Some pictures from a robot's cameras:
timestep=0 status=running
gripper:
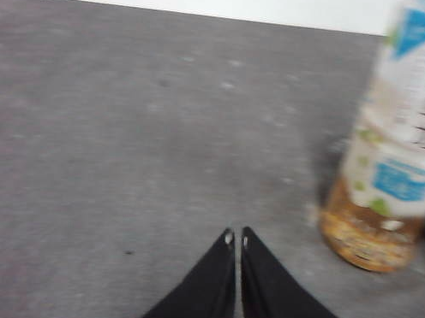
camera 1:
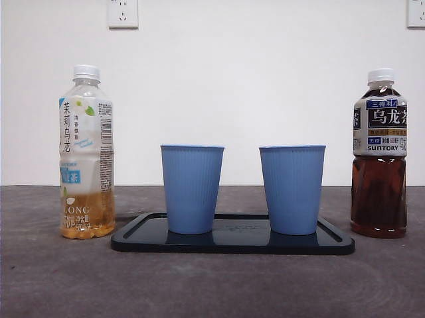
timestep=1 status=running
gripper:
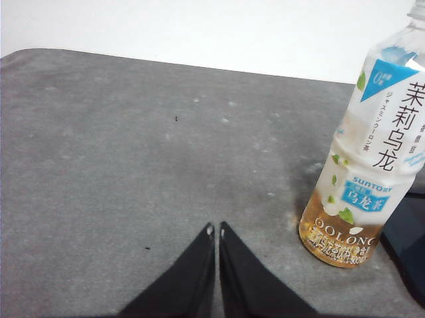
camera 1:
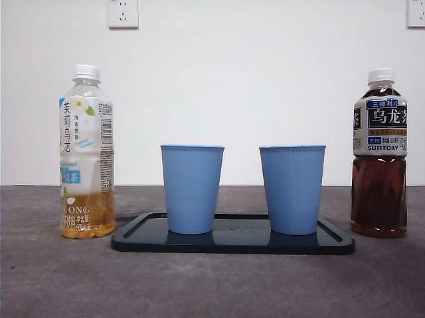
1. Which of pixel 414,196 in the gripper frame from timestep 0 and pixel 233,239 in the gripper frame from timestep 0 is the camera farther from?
pixel 414,196 in the gripper frame from timestep 0
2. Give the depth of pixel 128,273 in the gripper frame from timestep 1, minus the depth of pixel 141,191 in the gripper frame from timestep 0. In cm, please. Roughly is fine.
-8 centimeters
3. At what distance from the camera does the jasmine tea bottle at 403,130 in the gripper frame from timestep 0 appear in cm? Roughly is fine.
20 centimeters
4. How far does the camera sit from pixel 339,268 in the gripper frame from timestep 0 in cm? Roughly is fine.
26 centimeters
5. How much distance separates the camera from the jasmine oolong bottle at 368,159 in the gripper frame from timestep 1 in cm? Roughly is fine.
20 centimeters
